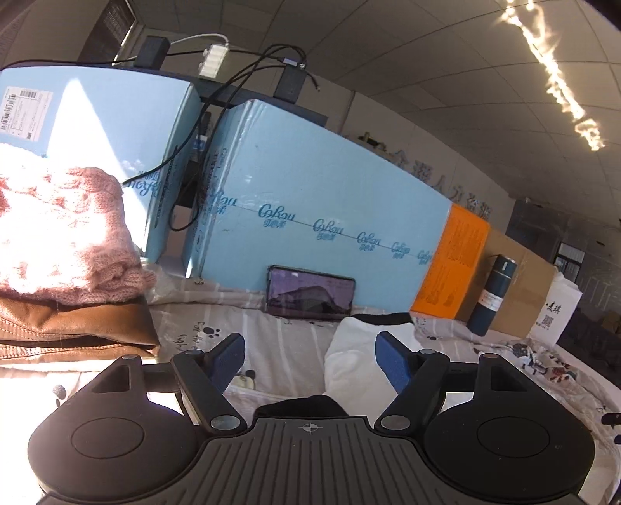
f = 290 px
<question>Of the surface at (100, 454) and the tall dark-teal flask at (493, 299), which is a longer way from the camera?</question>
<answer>the tall dark-teal flask at (493, 299)</answer>
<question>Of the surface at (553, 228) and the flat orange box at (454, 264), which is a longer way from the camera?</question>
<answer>the surface at (553, 228)</answer>
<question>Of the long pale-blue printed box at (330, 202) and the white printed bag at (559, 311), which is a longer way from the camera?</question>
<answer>the white printed bag</answer>
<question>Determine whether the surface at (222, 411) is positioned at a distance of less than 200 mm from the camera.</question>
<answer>yes</answer>
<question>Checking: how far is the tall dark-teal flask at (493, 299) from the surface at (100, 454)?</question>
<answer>0.789 m</answer>
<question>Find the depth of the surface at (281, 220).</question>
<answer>0.382 m</answer>
